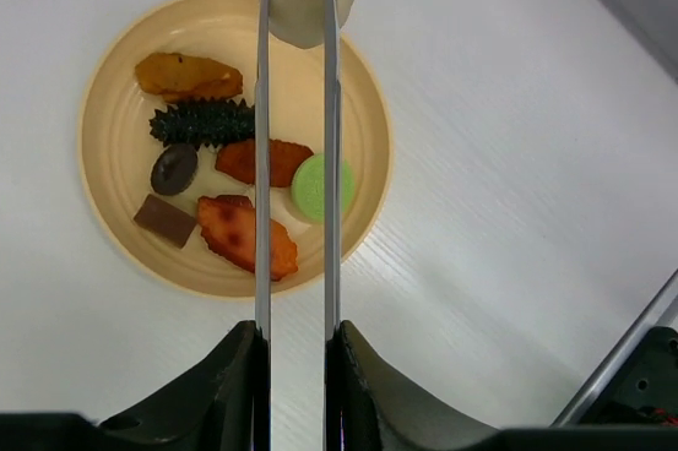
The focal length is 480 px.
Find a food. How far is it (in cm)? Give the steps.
Location: (180, 77)
Endpoints: (136, 77), (242, 77)
Span in the image = 242 - 136 = 106 px
True span ≈ 6.7 cm
Depth = focal length * true span / span in the image = 480 * 6.7 / 106 = 30.3 cm
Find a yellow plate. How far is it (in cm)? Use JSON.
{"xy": [210, 25], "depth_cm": 31.6}
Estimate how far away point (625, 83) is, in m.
0.365
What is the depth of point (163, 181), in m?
0.303
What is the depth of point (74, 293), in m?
0.315
